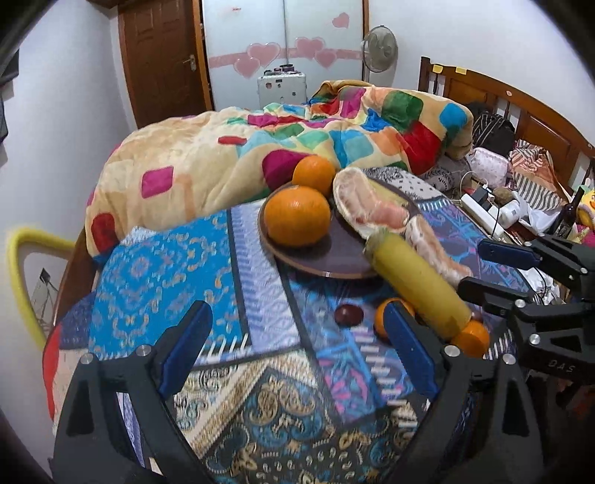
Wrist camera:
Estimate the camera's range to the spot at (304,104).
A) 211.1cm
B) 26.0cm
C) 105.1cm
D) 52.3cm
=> C
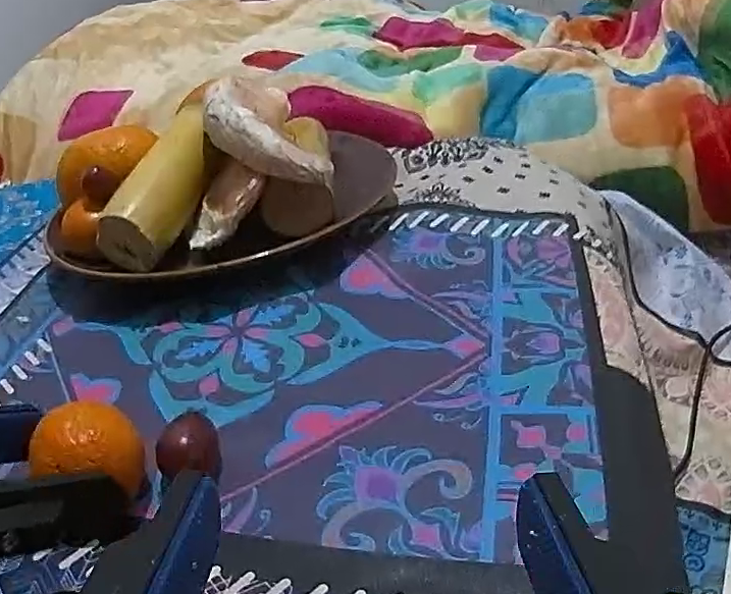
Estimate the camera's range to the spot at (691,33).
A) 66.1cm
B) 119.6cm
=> A
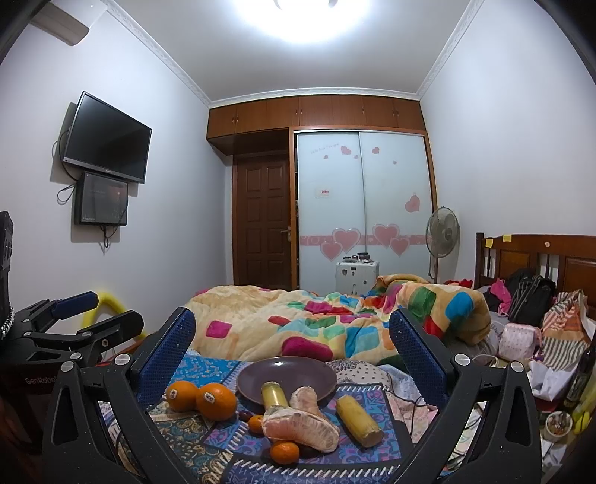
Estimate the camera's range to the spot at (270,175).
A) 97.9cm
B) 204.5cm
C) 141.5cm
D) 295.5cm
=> D
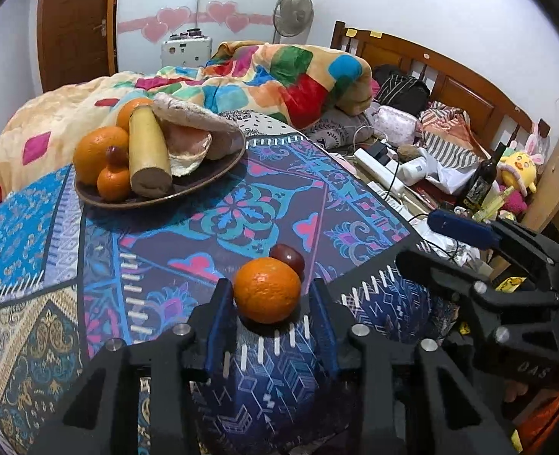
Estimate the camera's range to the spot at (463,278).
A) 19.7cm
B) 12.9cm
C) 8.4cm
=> C
